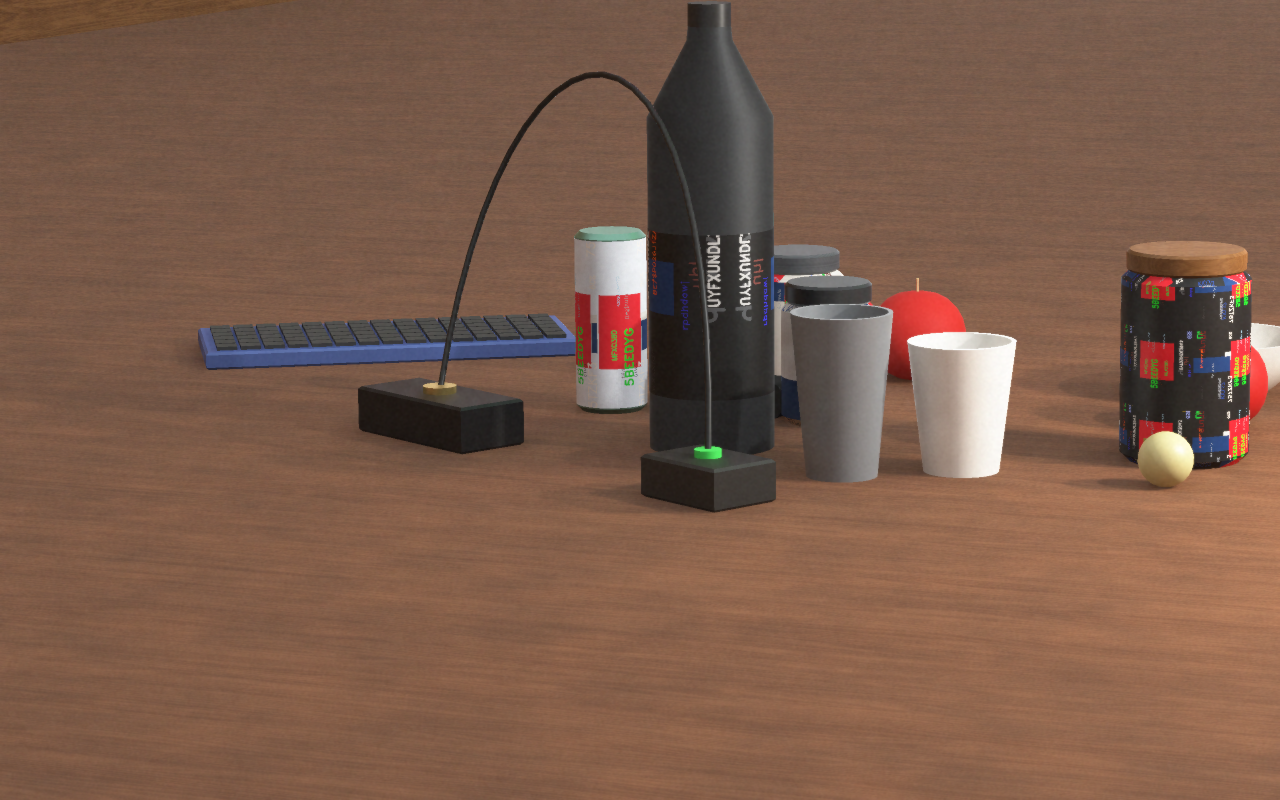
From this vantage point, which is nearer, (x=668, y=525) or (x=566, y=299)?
(x=668, y=525)

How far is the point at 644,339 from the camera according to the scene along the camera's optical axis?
2673 millimetres

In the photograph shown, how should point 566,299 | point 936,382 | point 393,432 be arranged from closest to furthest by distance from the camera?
point 936,382 → point 393,432 → point 566,299

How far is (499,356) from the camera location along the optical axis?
2914 mm

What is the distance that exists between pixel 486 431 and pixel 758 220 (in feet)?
0.797

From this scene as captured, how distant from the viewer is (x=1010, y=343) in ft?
7.947

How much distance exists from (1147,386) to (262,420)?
2.161ft

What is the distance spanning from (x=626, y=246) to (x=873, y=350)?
1.016ft

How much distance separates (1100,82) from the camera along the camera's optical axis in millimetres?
5217

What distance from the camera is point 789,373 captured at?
8.555 ft

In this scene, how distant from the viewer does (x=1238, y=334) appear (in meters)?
2.435

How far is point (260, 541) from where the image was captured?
2.254 m

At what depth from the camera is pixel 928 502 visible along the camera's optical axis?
92.46 inches

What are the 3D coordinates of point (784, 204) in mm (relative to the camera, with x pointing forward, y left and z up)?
(3874, -155, 210)

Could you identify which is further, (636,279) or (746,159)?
(636,279)

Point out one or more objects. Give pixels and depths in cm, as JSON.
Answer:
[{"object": "ball", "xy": [1165, 459], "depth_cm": 236.9}, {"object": "keyboard", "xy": [383, 341], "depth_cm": 290.6}]

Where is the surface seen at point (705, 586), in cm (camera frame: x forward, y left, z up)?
(212.1, -3.8, -10.9)

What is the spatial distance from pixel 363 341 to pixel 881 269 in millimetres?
665
